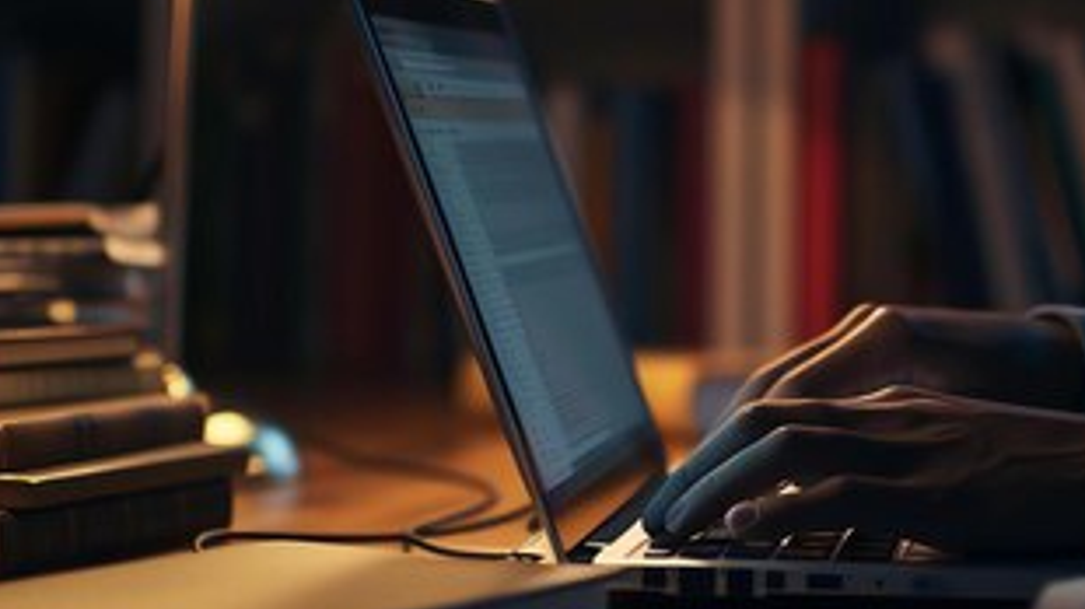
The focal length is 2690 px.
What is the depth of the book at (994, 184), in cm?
242.8
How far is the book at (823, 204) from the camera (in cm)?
252.7
